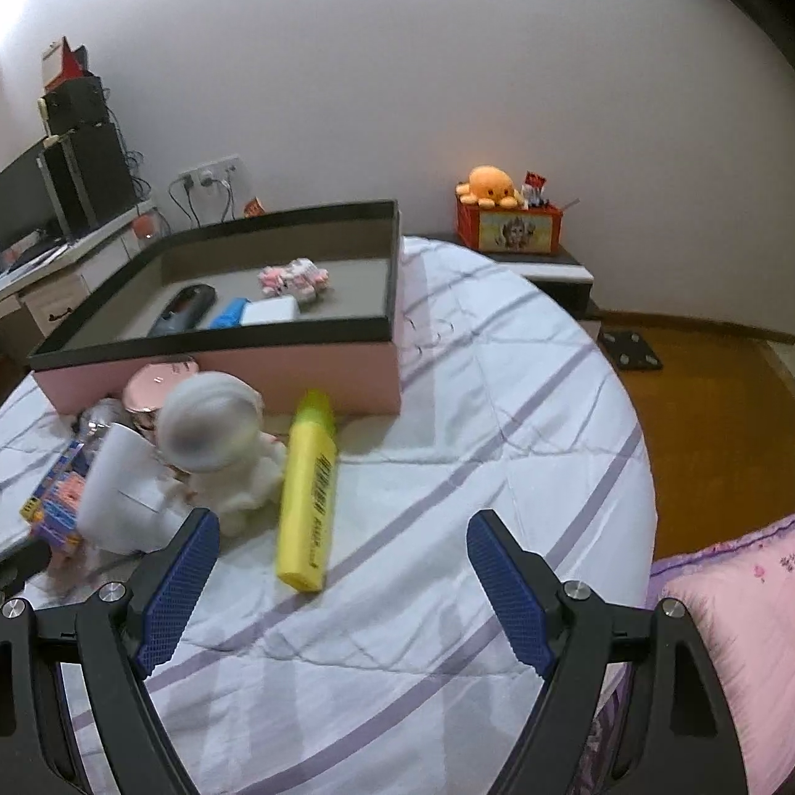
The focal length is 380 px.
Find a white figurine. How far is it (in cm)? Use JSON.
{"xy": [219, 438], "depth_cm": 14.4}
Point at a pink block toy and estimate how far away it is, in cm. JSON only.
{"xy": [62, 502], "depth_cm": 14.4}
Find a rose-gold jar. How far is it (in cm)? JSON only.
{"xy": [158, 385], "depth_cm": 17.6}
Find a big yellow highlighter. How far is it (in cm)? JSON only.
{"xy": [312, 493], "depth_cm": 15.4}
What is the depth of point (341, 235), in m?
0.351
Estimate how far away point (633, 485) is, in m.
0.144
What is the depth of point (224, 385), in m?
0.147
